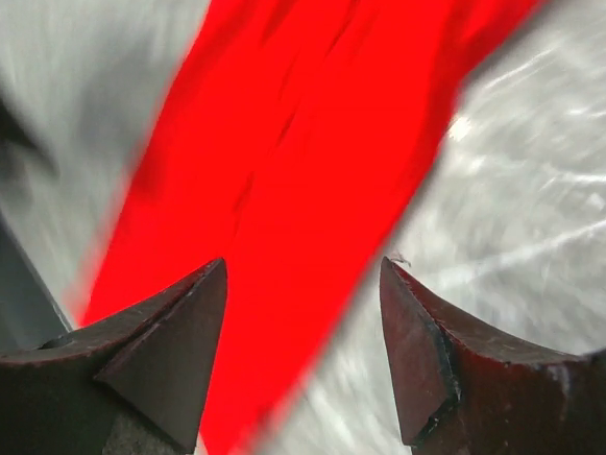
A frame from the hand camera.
Identify whichever of the blurred red t-shirt at (318, 127) and the marble table at (542, 211) lies farther from the camera.
Answer: the blurred red t-shirt
What's the camera's distance to the spot at (439, 322)?
Answer: roughly 88 mm
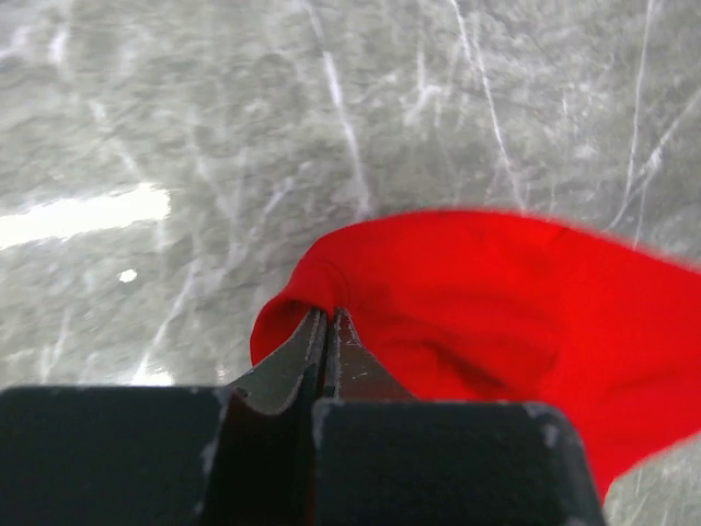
Identify whichever of the spot at (332, 192) and the spot at (69, 186) lies farther from the camera.
Answer: the spot at (332, 192)
What's the camera's distance to the red t-shirt at (493, 296)?
Answer: roughly 282 mm
